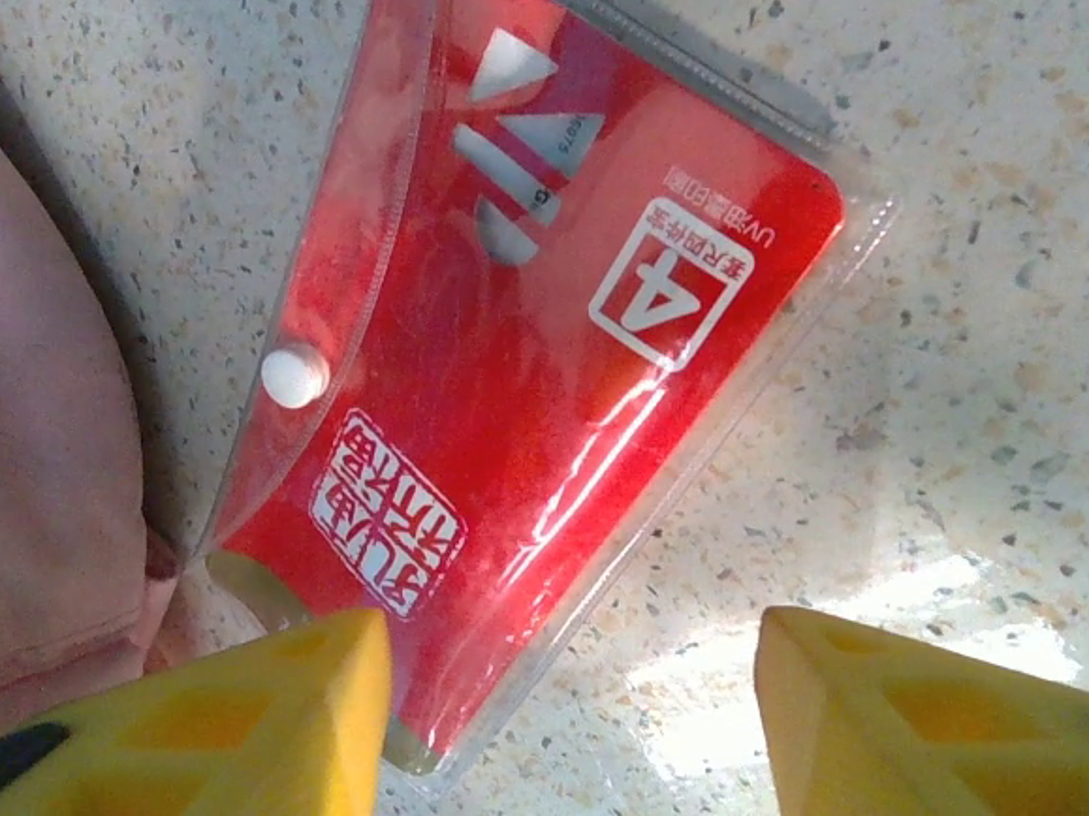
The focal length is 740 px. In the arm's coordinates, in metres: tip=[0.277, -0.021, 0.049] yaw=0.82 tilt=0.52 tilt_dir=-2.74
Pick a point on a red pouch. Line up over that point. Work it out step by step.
Red pouch: at (540, 384)
Where the gripper would land: (681, 517)
Error right in the image ≈ -0.021 m
Error up in the image ≈ 0.024 m
Image right, in the arm's axes = (cos(yaw), sin(yaw)) = (cos(0.82), sin(0.82)) = (0.682, 0.731)
Image up, in the arm's axes = (-sin(yaw), cos(yaw)) = (-0.731, 0.682)
Move = error right · image right + error up · image up = -0.021 · (0.682, 0.731) + 0.024 · (-0.731, 0.682) = (-0.032, 0.001) m
New position = tip + move = (0.277, -0.021) + (-0.032, 0.001) = (0.245, -0.020) m
Length of the move = √((-0.032)² + 0.001²) = 0.032 m
Lined up before moving (within 0.02 m)? 0.032 ≥ 0.02, so no
